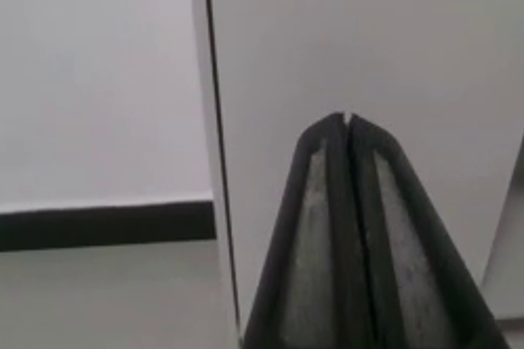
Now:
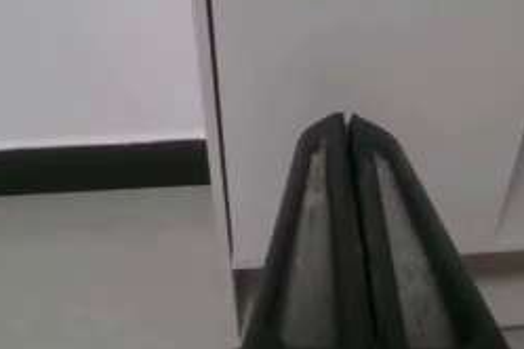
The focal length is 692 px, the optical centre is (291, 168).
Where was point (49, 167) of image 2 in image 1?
[67, 225]
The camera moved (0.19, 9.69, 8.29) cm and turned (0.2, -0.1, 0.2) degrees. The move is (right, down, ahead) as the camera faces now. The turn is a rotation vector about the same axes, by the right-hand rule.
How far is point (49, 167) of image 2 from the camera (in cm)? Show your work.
Match in image 1: (67, 225)
Lens distortion: small
With the camera's turn undone = (67, 225) rotated by (-0.2, 0.1, -0.2) degrees = (68, 228)
Disparity in y = 228 - 167 = 61 px
Pixels from centre = 228 - 168 = 60 px
Depth = (focal length * move down - pixels from centre * move ahead) / disparity = (692 * 9.69 - 60 * 8.29) / 61 = (6705.48 - 497.4) / 61 = 6208.08 / 61 = 101.8 cm
